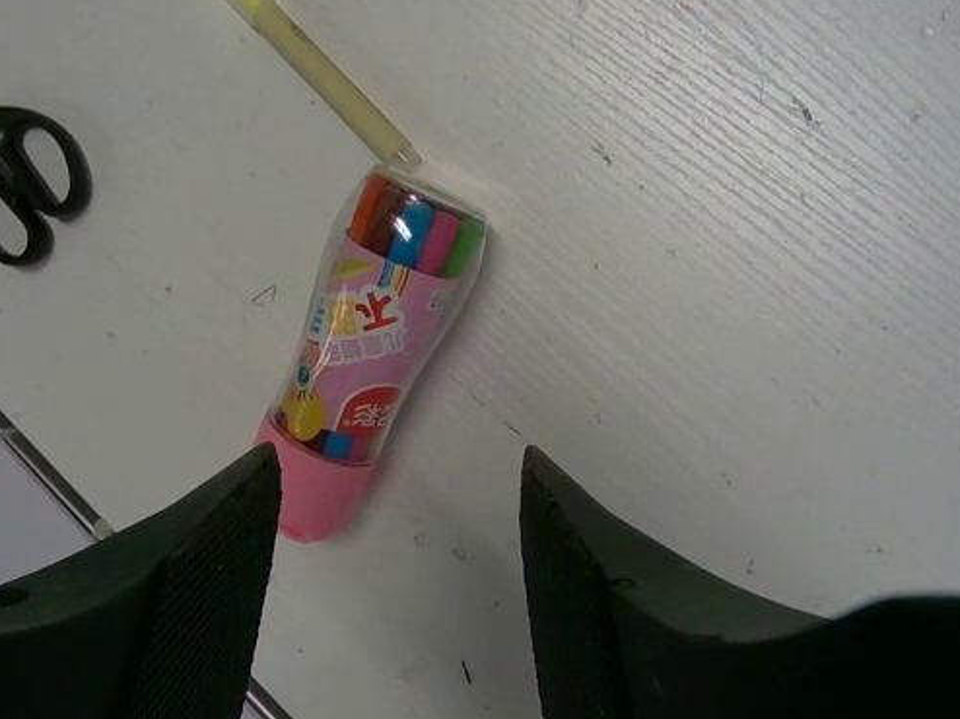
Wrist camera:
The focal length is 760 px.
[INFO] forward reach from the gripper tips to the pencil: 0.181 m
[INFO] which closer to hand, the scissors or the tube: the tube
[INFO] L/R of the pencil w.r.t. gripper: left
